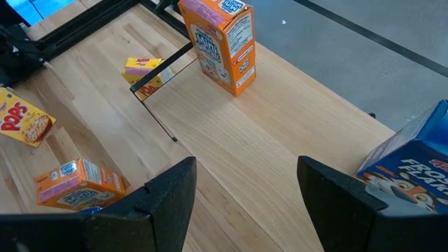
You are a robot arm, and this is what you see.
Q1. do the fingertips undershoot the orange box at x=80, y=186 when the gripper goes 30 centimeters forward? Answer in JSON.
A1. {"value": false}

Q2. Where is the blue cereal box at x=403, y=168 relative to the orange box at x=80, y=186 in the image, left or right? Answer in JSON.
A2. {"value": "right"}

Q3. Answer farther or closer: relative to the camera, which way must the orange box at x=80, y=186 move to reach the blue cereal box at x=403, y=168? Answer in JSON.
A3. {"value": "closer"}

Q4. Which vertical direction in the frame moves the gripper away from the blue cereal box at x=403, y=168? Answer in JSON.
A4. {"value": "up"}

